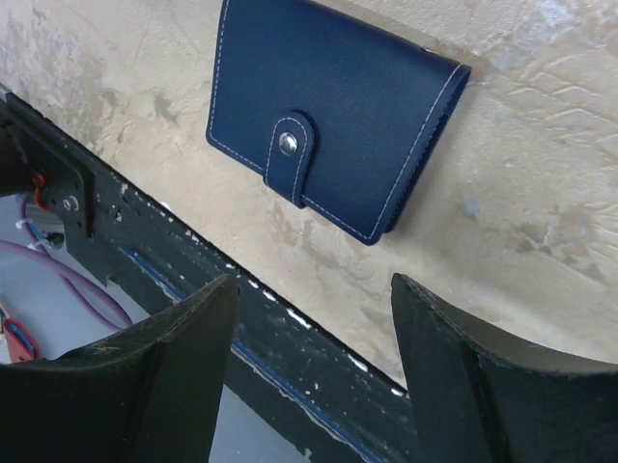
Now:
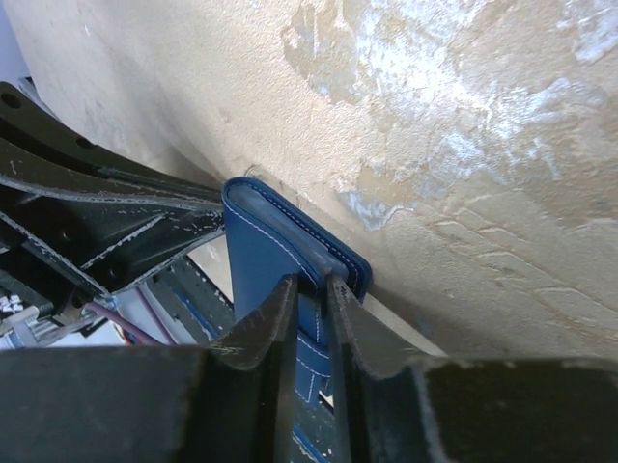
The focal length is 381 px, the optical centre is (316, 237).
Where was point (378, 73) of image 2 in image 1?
out of view
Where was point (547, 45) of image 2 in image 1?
out of view
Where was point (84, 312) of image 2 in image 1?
out of view
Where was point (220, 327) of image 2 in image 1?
[182, 276]
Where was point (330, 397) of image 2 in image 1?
[330, 321]
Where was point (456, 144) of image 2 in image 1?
[547, 10]
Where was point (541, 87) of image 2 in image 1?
out of view
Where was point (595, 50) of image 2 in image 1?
out of view
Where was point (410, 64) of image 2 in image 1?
out of view
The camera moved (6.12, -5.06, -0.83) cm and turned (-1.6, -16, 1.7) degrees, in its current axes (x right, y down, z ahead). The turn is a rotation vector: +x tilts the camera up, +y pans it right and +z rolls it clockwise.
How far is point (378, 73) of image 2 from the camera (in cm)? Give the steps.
Same point in image 1: out of view, so can't triangulate
Depth ≈ 10.6 cm
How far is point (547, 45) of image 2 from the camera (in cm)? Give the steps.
Same point in image 1: out of view, so can't triangulate
Depth ≈ 7.4 cm
